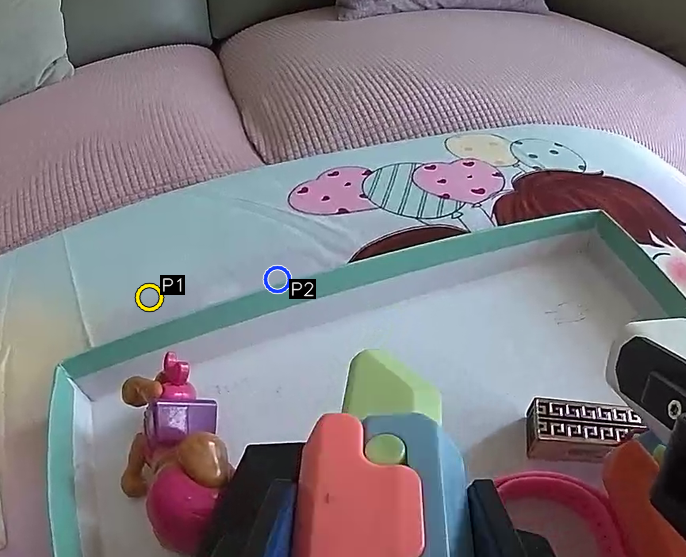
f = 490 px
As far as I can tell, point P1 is 0.255 m from the camera.
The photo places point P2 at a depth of 0.256 m.
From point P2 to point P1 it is 0.072 m.
